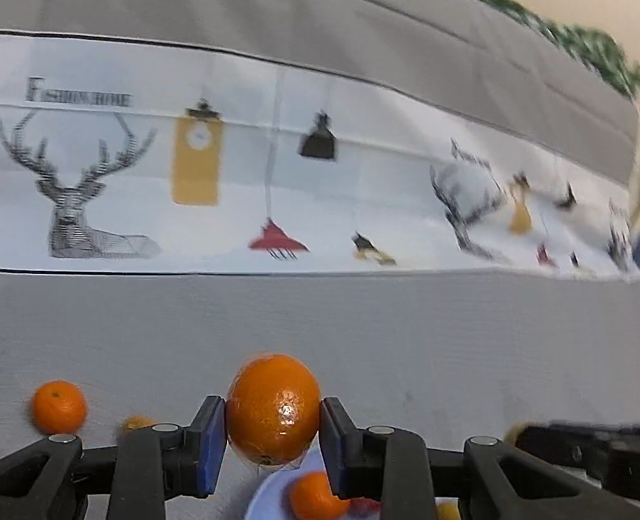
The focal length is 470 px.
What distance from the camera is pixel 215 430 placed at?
0.389ft

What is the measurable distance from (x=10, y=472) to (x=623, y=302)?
1058mm

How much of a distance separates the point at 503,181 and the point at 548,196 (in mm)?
157

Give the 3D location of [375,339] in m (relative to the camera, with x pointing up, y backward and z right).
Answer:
(-0.081, -0.482, 0.058)

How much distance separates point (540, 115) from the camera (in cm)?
83.2

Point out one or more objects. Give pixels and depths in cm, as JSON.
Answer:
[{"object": "pale blue plate", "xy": [267, 510], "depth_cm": 25.8}, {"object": "orange mandarin", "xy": [273, 406], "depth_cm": 13.9}]

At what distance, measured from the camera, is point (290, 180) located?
0.632m

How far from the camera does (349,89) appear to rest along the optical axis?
634 mm

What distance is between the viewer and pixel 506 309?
0.642m

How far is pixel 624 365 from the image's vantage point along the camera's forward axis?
1.982 feet

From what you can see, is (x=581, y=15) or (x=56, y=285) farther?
(x=581, y=15)

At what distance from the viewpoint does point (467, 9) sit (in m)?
0.698

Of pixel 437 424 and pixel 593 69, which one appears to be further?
pixel 593 69

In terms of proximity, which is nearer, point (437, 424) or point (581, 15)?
point (437, 424)

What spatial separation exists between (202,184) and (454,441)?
0.414 m

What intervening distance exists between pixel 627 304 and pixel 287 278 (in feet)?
2.535

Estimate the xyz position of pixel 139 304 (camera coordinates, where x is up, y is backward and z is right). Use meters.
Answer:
(-0.040, -0.417, -0.167)

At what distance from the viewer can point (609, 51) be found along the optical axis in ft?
3.213
